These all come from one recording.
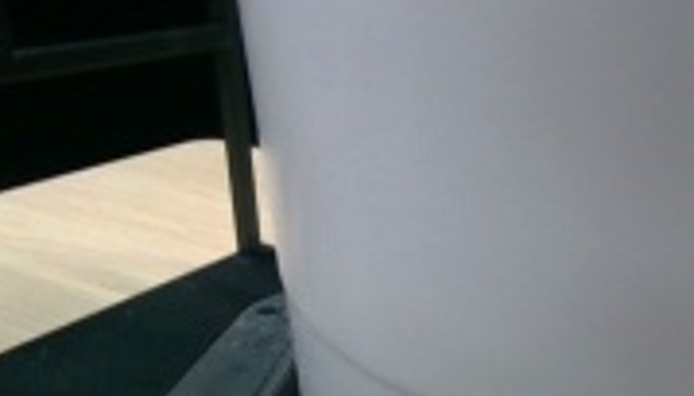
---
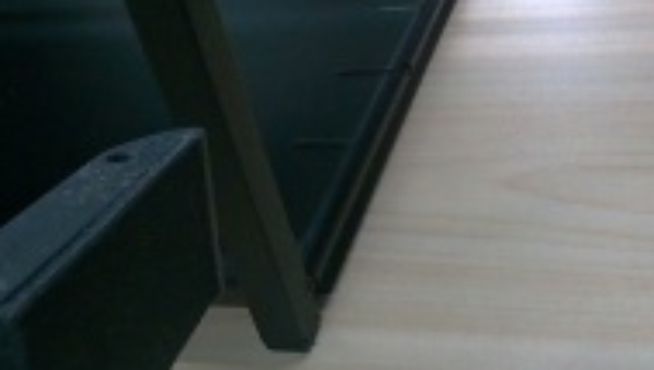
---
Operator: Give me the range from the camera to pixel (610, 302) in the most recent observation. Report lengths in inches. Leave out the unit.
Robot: 8.2
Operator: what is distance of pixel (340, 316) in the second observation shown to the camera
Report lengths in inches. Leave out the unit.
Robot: 9.0
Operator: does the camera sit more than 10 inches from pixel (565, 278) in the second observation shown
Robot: no
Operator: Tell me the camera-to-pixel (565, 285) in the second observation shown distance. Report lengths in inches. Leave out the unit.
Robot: 8.6
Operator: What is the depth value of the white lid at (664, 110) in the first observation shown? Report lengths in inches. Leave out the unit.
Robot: 1.8
